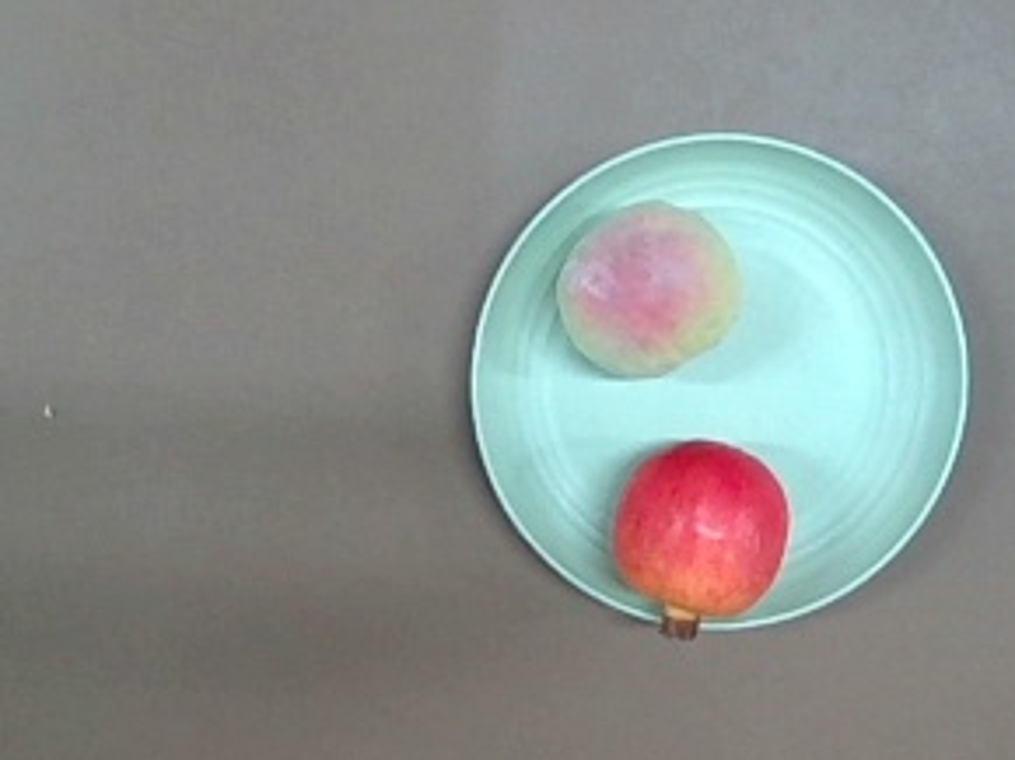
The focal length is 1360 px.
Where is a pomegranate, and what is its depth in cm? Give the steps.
Pixel: (705, 502)
Endpoints: (628, 584), (775, 477)
Size in pixels = √((775 - 628)² + (584 - 477)²) = 182 px
True size ≈ 7.9 cm
Distance from the camera = focal length · true size / size in pixels = 1360 · 7.9 / 182 = 59.0 cm
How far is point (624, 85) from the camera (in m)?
0.613
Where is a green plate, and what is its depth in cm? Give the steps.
Pixel: (838, 380)
Endpoints: (478, 342), (965, 419)
Size in pixels = √((965 - 478)² + (419 - 342)²) = 493 px
True size ≈ 22.4 cm
Distance from the camera = focal length · true size / size in pixels = 1360 · 22.4 / 493 = 61.8 cm
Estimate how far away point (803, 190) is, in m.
0.611
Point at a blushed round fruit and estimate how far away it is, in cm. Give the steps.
Pixel: (652, 281)
Endpoints: (569, 336), (725, 242)
Size in pixels = √((725 - 569)² + (336 - 242)²) = 182 px
True size ≈ 7.7 cm
Distance from the camera = focal length · true size / size in pixels = 1360 · 7.7 / 182 = 57.5 cm
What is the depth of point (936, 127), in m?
0.613
